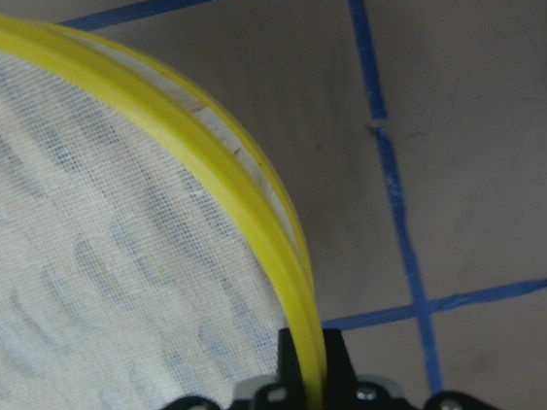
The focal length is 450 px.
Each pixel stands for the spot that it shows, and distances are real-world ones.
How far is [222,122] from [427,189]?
20.5 centimetres

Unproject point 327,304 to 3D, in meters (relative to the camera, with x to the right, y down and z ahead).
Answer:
(0.038, 0.070, 0.318)

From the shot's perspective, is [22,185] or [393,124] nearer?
[22,185]

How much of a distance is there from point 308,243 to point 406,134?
0.10m

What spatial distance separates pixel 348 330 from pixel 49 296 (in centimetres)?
21.5

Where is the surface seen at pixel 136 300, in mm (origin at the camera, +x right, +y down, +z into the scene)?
(-47, 33, 157)

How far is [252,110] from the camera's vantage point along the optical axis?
29.8 centimetres

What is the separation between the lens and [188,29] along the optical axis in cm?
29.1

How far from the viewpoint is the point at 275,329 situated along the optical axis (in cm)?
15.4

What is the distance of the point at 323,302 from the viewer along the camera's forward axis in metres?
0.32

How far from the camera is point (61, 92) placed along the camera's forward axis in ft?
0.44

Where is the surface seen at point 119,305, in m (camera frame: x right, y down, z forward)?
(-0.054, 0.035, 0.158)

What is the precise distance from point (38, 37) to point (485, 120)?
0.27 meters

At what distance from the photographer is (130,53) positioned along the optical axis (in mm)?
126

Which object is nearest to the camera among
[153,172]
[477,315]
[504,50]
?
[153,172]

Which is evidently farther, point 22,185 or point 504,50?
point 504,50

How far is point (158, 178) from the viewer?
0.467 feet

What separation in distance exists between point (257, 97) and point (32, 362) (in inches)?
7.81

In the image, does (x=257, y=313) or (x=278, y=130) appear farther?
(x=278, y=130)

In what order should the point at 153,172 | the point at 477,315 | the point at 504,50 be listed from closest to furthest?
1. the point at 153,172
2. the point at 504,50
3. the point at 477,315

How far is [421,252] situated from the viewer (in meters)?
0.31

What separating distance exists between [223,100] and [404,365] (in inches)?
8.77

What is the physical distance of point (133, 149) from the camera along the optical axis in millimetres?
139
